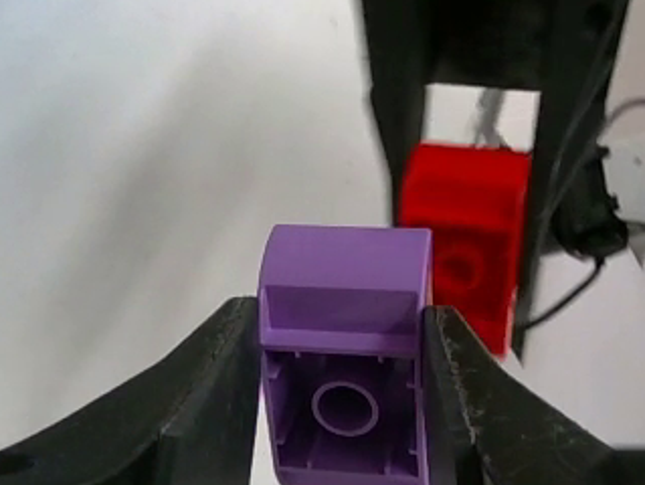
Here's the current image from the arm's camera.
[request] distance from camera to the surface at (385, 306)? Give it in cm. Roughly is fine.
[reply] I'd estimate 15 cm.
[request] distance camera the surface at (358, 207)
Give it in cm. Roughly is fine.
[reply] It's 59 cm away.
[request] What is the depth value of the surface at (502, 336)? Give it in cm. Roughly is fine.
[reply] Approximately 22 cm.
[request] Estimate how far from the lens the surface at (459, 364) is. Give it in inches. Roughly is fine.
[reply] 4 in from the camera.
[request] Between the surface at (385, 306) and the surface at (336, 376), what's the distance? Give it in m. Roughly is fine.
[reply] It comes to 0.02 m.
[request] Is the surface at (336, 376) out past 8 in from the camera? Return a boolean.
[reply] false
